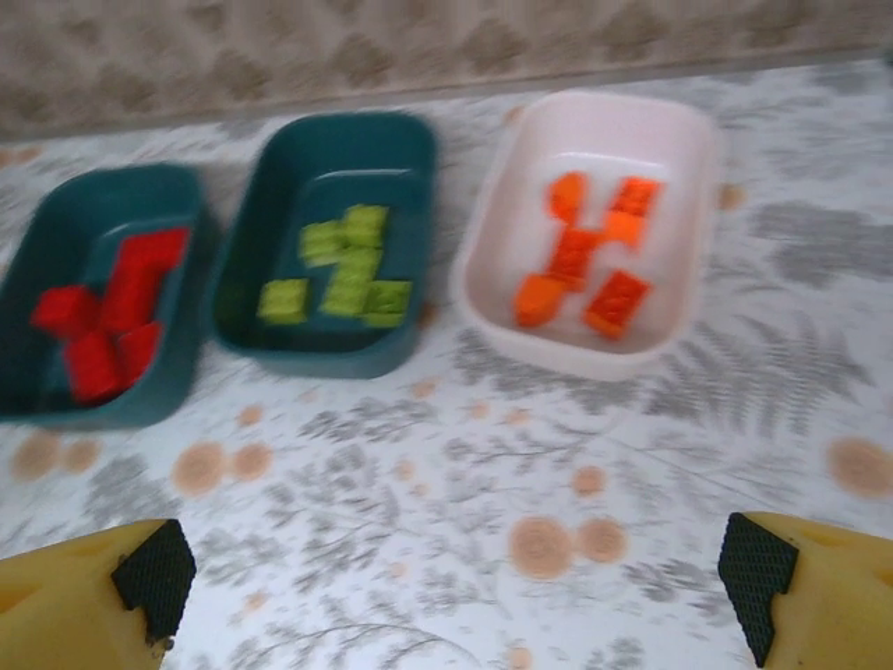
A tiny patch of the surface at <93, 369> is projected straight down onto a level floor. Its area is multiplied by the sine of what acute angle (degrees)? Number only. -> 89
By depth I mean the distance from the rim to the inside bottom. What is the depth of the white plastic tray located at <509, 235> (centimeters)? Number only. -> 6.1
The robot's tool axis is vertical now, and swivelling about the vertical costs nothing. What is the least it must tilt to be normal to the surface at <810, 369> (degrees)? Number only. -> 0
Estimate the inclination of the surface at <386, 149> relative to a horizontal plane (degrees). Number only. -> 80
